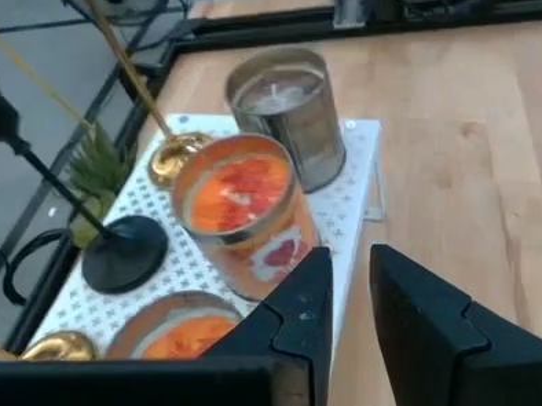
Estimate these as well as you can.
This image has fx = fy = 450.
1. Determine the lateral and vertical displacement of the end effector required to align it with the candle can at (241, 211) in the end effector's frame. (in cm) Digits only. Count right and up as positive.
[-4.8, -4.9]
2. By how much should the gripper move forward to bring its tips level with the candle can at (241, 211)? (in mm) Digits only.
142
